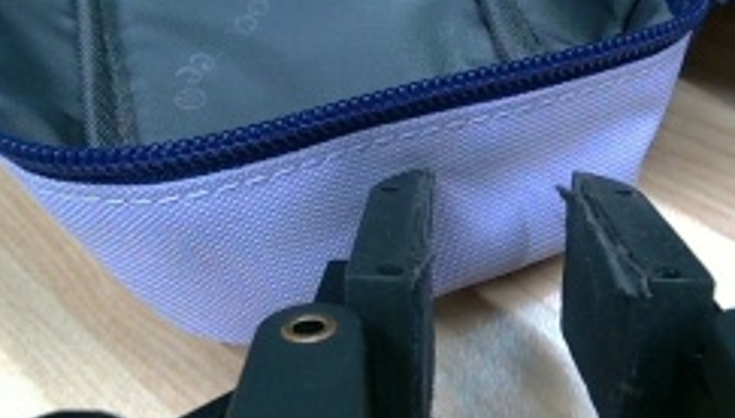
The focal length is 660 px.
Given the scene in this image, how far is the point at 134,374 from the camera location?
12.3 centimetres

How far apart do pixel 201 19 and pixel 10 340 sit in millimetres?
83

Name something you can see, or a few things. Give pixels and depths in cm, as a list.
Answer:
- lilac wall (264, 240): 9.1 cm

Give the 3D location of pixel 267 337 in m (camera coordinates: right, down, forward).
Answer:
(-0.010, 0.013, 0.066)

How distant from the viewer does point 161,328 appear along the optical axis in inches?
5.03

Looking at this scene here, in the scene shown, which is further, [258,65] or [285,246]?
[258,65]

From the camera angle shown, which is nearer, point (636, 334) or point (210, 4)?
point (636, 334)

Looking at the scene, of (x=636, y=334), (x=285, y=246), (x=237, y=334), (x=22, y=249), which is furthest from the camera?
(x=22, y=249)

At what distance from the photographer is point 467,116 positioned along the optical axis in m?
0.086

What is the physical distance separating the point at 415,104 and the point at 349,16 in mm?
84

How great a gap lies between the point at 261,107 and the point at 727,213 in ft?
0.332

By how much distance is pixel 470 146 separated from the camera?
3.52 inches

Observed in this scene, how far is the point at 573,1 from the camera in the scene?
14.5cm

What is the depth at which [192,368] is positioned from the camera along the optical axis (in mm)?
122

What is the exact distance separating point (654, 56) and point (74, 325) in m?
0.115

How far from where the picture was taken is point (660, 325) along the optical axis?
6.8 centimetres

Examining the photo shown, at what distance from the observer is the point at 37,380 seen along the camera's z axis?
4.91 inches

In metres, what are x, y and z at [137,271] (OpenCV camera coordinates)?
(-0.031, 0.008, 0.094)
